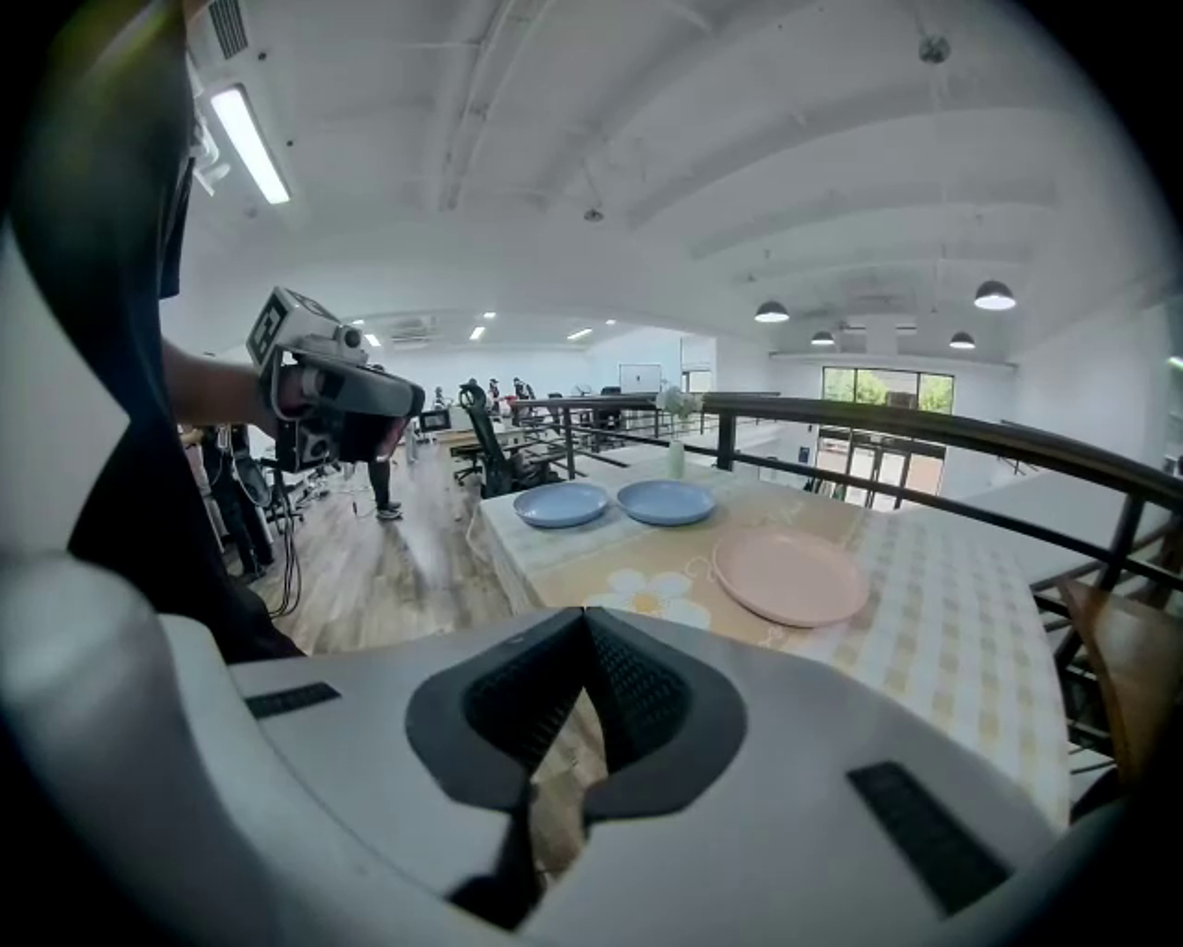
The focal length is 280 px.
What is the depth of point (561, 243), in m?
2.922
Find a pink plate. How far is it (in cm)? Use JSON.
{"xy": [790, 578], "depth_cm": 37.6}
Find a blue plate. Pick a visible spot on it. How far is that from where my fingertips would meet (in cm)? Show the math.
Where the fingertips would meet: at (571, 602), depth: about 10.7 cm
Blue plate: at (557, 504), depth: about 76.1 cm
Forward = object depth - fingertip depth = 76.1 - 10.7 = 65.4 cm
Right of the fingertips: about -8.0 cm
Down from the fingertips: about 3.7 cm
Total distance = sqrt(forward^2 + right^2 + down^2) = sqrt(65.4^2 + (-8.0)^2 + 3.7^2) = 66.0 cm
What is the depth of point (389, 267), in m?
2.252
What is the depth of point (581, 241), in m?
2.995
